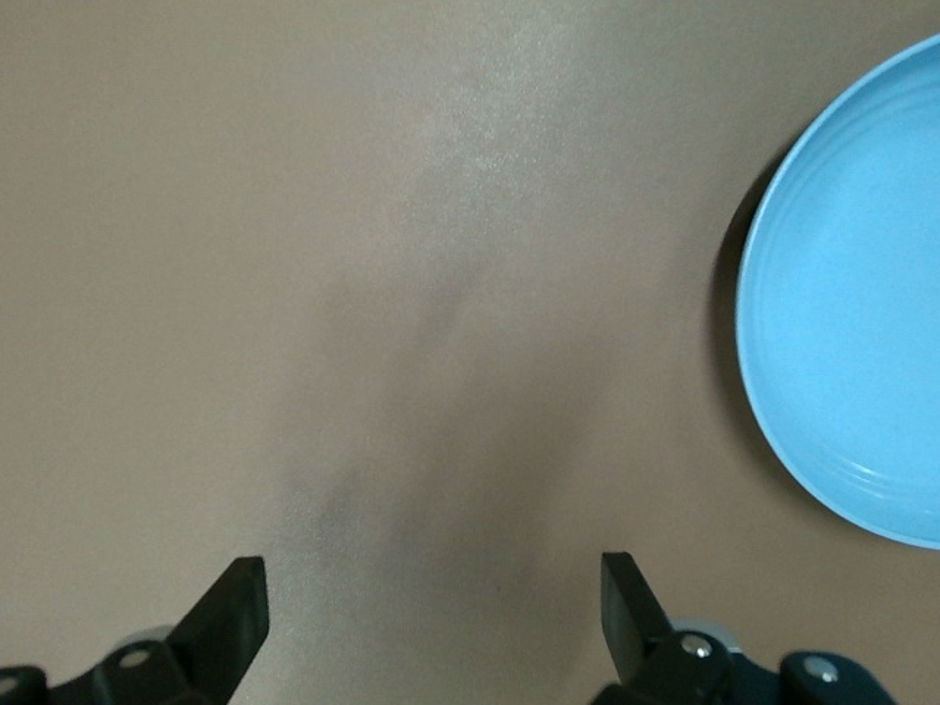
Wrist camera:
Q1. What two moves in the plane perpendicular to the gripper's axis would put the TCP in line with the blue plate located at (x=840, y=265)? Round it.
A1. 16 cm to the right, then 9 cm up.

Q2. How far does the TCP still need to travel forward to reach the level of the blue plate? Round it.
A2. Roughly 7 cm.

